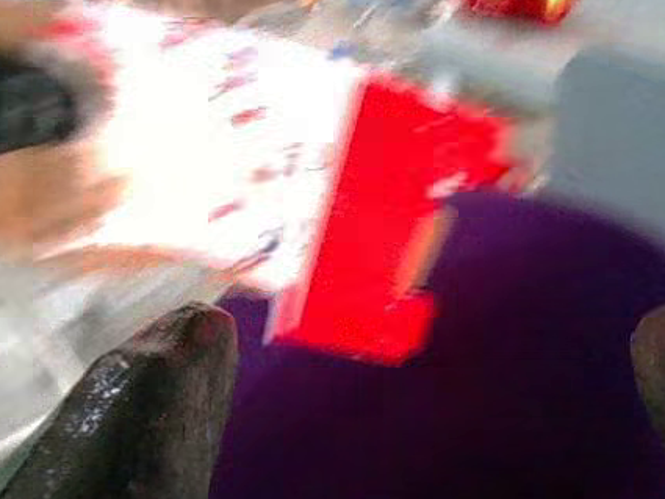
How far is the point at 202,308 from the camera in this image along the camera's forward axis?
0.096 m

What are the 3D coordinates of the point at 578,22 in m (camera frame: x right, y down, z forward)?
(0.387, -0.356, 0.985)

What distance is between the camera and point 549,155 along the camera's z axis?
51.9 centimetres

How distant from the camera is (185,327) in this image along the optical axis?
0.285 feet

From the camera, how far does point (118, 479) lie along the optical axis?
0.204 feet

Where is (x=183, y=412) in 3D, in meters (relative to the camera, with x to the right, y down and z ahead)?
(-0.018, 0.020, 0.078)

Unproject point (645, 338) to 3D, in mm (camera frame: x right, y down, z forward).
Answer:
(49, 14, 95)

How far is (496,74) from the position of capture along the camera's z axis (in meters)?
0.906

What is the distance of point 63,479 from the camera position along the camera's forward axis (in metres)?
0.060

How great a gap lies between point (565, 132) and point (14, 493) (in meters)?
0.503

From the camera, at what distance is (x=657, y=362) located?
90mm

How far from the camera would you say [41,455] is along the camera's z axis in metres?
0.063

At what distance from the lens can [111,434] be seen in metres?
0.064
